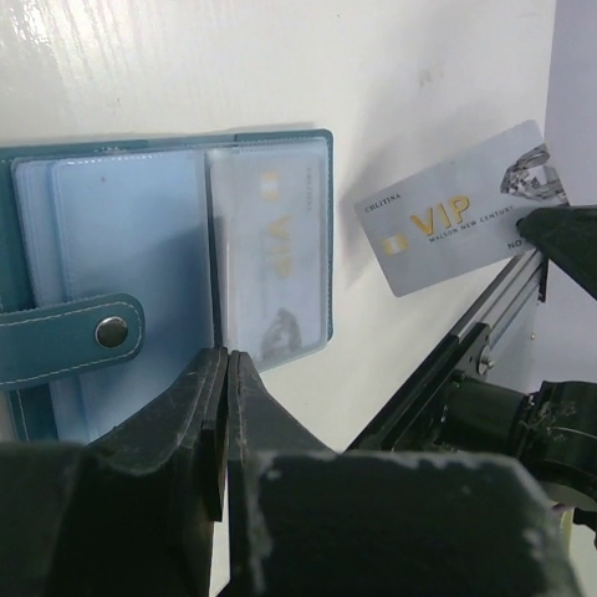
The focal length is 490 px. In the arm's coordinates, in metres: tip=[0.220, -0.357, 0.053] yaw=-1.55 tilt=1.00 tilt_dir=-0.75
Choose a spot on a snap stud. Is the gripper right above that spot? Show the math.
Snap stud: at (107, 331)
Going straight down, the gripper lands at: (163, 334)
Error right in the image ≈ -0.032 m
Error up in the image ≈ 0.011 m
Image right, in the arm's axes = (cos(yaw), sin(yaw)) = (cos(-1.55), sin(-1.55)) = (0.021, -1.000)
Image up, in the arm's axes = (-sin(yaw), cos(yaw)) = (1.000, 0.021)
Move = error right × image right + error up × image up = -0.032 × (0.021, -1.000) + 0.011 × (1.000, 0.021) = (0.010, 0.032) m
Goal = tip + move = (0.220, -0.357) + (0.010, 0.032) = (0.230, -0.325) m
Length of the move = √(0.010² + 0.032²) = 0.034 m
Lined up (within 0.02 m)? 0.034 ≥ 0.02, so no
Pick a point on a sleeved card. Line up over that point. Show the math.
Sleeved card: at (275, 255)
Going straight down, the gripper lands at: (163, 334)
Error right in the image ≈ 0.056 m
Error up in the image ≈ 0.022 m
Image right, in the arm's axes = (cos(yaw), sin(yaw)) = (cos(-1.55), sin(-1.55)) = (0.021, -1.000)
Image up, in the arm's axes = (-sin(yaw), cos(yaw)) = (1.000, 0.021)
Move = error right × image right + error up × image up = 0.056 × (0.021, -1.000) + 0.022 × (1.000, 0.021) = (0.023, -0.056) m
Goal = tip + move = (0.220, -0.357) + (0.023, -0.056) = (0.243, -0.413) m
Length of the move = √(0.023² + (-0.056)²) = 0.061 m
Already lined up (within 0.02 m)? 0.061 ≥ 0.02, so no
